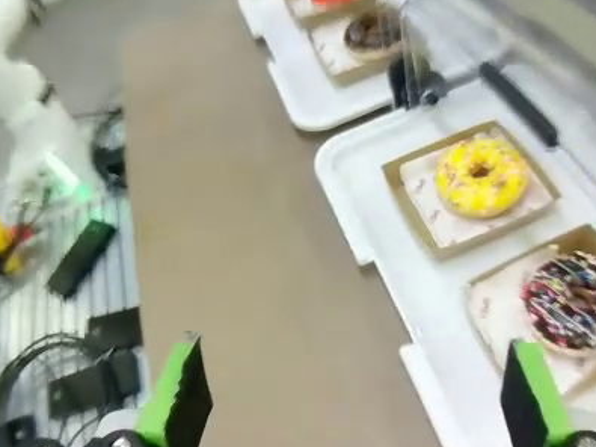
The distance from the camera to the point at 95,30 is 309.2 cm.
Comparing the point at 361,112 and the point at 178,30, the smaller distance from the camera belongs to the point at 361,112.
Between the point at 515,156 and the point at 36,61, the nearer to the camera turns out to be the point at 515,156.
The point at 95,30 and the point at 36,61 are 44.5 cm apart.
